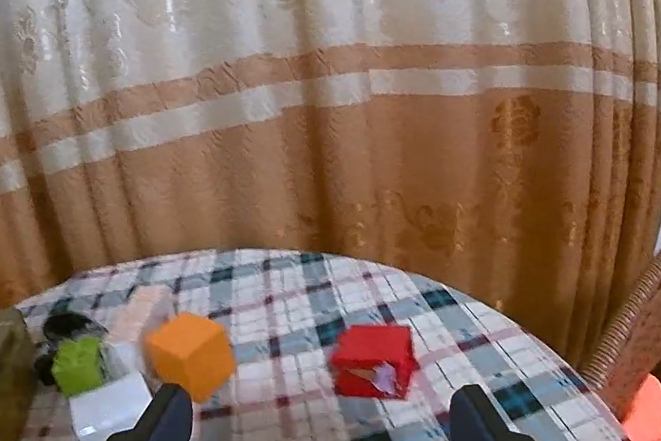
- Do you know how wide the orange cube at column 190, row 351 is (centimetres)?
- I'd put it at 5.2 cm.
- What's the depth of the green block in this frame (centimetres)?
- Its depth is about 23.9 cm.
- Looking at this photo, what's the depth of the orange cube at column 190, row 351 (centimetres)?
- Looks like 24.3 cm.
